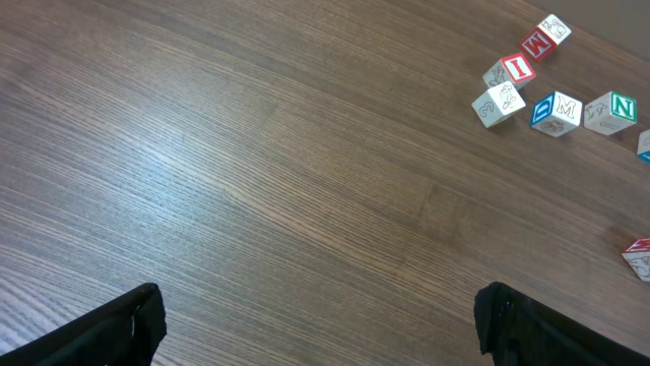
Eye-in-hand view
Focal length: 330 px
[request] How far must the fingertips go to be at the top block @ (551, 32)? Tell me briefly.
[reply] The distance separating the top block @ (551, 32) from the fingertips is 15.9 in.
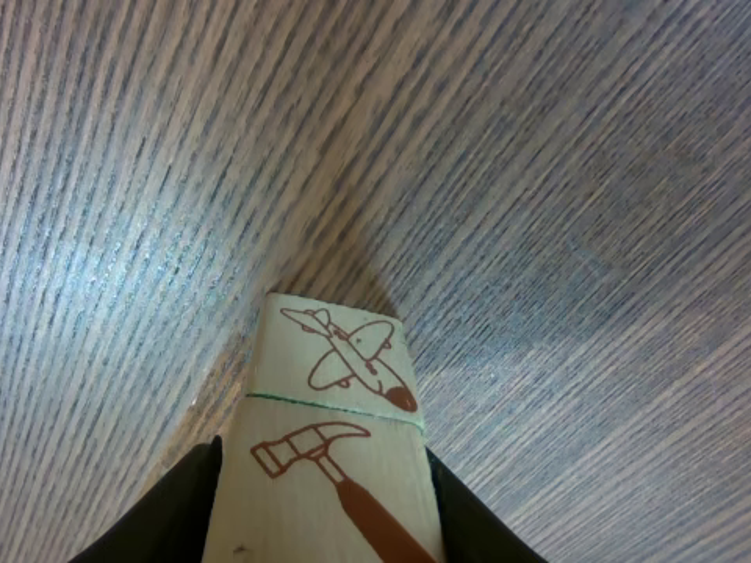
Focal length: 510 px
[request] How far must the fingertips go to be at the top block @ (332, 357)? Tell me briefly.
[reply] The distance separating the top block @ (332, 357) from the fingertips is 0.9 in.
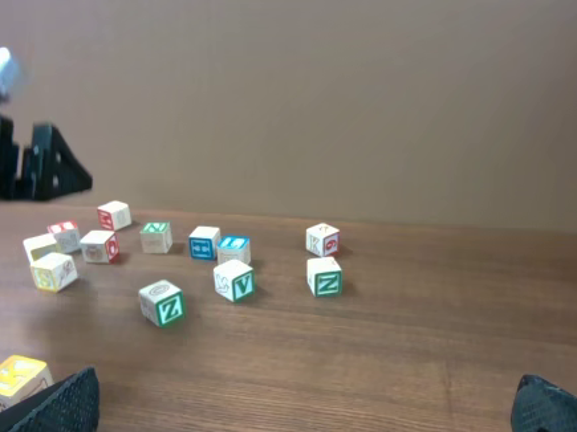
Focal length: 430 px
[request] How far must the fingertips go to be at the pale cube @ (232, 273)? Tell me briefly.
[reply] The distance separating the pale cube @ (232, 273) from the fingertips is 14.0 in.
